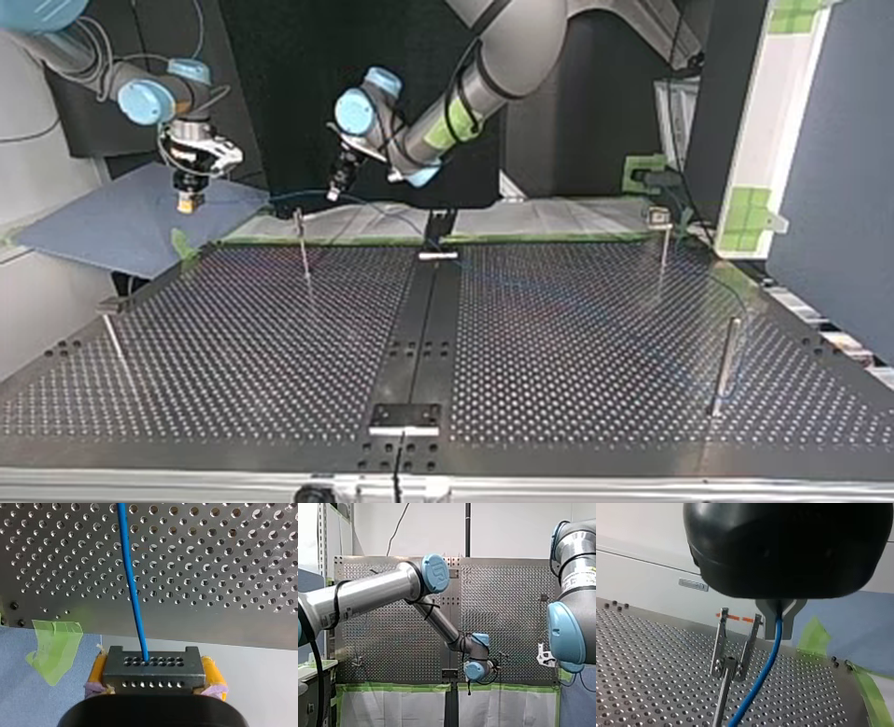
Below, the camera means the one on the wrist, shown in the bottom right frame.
The photo places the perforated table near (625, 657) at a depth of 45.9 cm.
The photo places the forked clip post near (729, 667) at a depth of 24.8 cm.
The photo places pixel (717, 609) at a depth of 114.3 cm.
The photo places pixel (885, 563) at a depth of 116.1 cm.
The photo places pixel (885, 717) at a depth of 44.7 cm.
The photo places pixel (721, 651) at a depth of 24.6 cm.
The camera's distance to pixel (609, 526) is greater than its distance to pixel (682, 601) by 20.5 cm.
